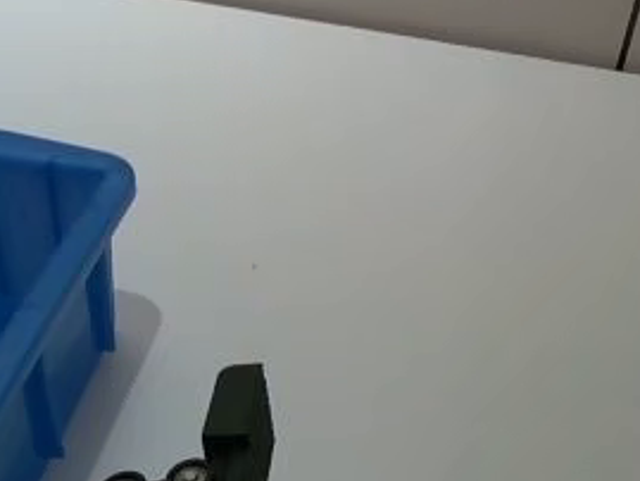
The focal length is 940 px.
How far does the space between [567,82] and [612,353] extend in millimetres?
196

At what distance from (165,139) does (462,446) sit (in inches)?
8.15

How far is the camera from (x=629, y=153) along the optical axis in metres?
0.460

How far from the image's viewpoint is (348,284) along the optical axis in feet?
1.262

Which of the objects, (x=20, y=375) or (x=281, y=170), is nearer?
(x=20, y=375)

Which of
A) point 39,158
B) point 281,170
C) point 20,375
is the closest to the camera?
point 20,375

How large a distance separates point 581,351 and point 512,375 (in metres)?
0.032

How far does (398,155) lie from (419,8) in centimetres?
13.3

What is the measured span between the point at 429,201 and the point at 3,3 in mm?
271

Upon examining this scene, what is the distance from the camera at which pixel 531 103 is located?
1.599ft

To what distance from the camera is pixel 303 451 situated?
1.068 feet

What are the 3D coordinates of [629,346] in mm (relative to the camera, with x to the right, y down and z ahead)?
(123, 42, 366)

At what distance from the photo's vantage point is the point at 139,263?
1.270 feet

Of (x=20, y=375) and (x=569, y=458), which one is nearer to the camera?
(x=20, y=375)

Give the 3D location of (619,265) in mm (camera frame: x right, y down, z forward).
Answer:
(131, 11, 400)

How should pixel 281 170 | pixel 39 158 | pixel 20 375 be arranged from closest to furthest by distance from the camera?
pixel 20 375, pixel 39 158, pixel 281 170

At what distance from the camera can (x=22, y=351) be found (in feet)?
0.850

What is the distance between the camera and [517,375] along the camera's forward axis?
13.91 inches

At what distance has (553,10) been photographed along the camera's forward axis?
522 mm

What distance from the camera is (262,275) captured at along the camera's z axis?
15.19 inches

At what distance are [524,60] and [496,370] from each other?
0.752 ft

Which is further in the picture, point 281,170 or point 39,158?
point 281,170

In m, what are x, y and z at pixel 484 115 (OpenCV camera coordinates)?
(0.085, -0.065, 0.478)
